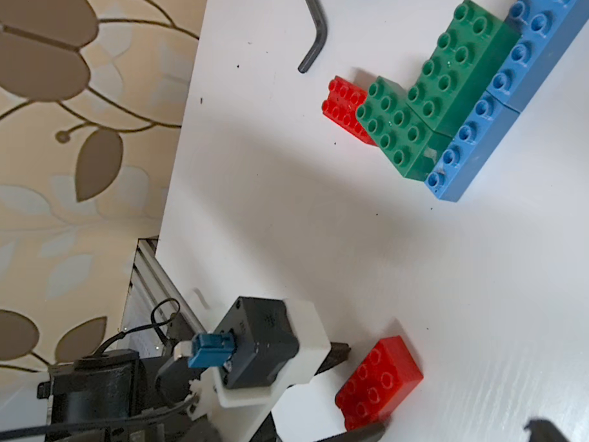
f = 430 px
**how far away is the surface at 179,48 from the camera in this shot**
~703mm.

**The surface at 88,180 or the surface at 493,440: which one is nearer the camera?**
The surface at 493,440.

**Estimate depth: the surface at 428,393.**
~264mm.

**The surface at 460,422 is less than 100mm from camera, true?**
No.

**how about the surface at 146,285, is it farther than 2000mm from the camera**
No.

